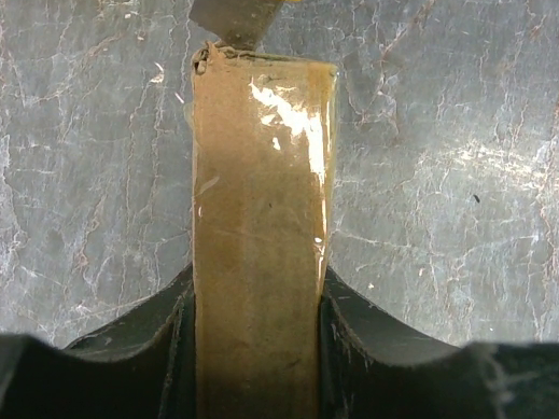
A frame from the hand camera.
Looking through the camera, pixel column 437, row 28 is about 22 centimetres away.
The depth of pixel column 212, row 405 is 10 centimetres.
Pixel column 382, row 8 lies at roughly 22 centimetres from the camera.
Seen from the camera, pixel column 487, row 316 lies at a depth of 21 centimetres.
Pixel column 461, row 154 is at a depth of 21 centimetres.
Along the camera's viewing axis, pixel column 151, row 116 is 24 centimetres out.
